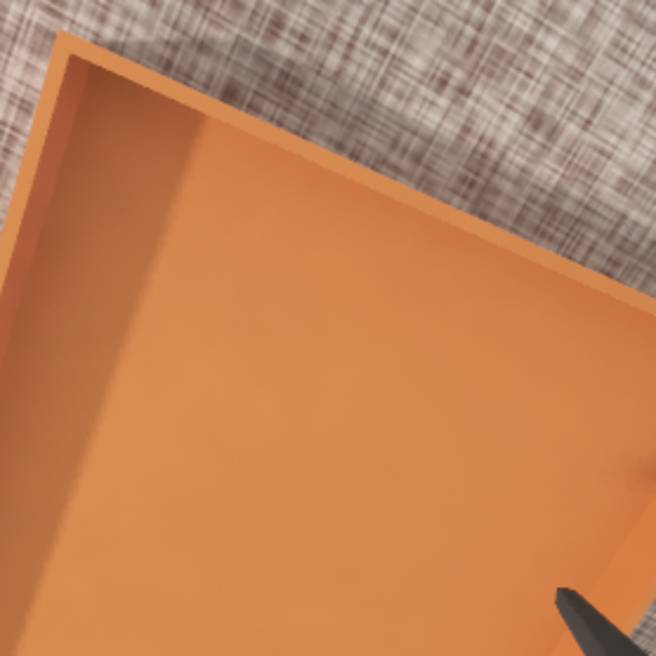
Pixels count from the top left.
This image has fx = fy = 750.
measured depth of the tray at (284, 513): 19.9 cm.
lens-to-surface at (178, 364) distance: 18.7 cm.
the surface at (463, 477) distance from lens: 20.0 cm.
